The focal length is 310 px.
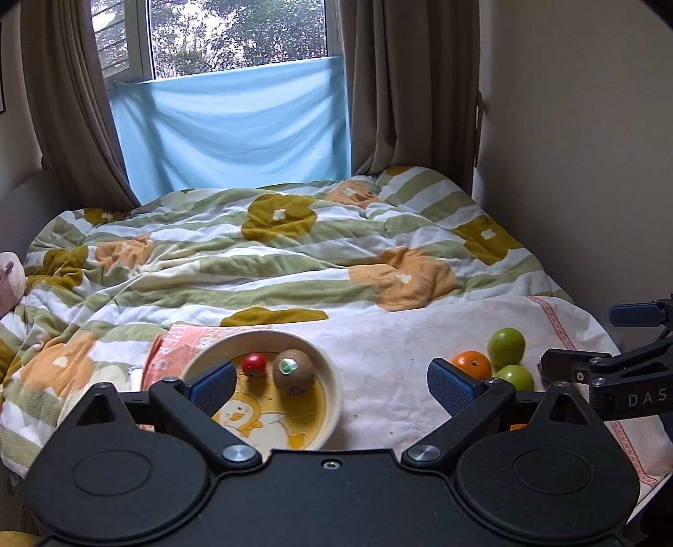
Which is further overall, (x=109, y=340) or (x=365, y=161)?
(x=365, y=161)

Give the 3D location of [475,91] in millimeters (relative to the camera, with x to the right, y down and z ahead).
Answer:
(661, -924, 1113)

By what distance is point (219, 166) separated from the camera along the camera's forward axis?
1.412m

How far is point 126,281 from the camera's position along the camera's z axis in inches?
33.29

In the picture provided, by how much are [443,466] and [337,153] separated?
1.603 meters

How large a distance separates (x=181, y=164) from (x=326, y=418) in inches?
59.28

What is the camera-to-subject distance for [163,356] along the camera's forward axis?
407 millimetres

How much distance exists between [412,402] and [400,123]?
44.40 inches

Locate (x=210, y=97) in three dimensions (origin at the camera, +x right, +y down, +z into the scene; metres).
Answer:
(-0.571, -0.918, 1.196)

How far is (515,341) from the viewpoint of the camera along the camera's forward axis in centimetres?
35.8

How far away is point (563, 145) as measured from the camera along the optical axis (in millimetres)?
777

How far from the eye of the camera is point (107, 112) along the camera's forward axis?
1.001 metres

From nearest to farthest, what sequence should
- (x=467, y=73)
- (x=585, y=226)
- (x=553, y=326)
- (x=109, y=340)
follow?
(x=553, y=326) → (x=109, y=340) → (x=585, y=226) → (x=467, y=73)

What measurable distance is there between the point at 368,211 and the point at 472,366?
2.810 feet

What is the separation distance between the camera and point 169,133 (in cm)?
125.8

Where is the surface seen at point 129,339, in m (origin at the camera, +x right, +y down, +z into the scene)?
(-0.532, 0.124, 0.695)

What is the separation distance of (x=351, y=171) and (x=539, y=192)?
2.810ft

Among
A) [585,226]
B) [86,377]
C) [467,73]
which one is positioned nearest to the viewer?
[86,377]

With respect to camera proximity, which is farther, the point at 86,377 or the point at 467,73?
the point at 467,73

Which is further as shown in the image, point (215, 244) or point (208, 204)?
point (208, 204)

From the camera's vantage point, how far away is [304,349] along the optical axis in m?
0.392

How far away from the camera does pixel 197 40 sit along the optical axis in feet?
3.334

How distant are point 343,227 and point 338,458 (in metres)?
0.896
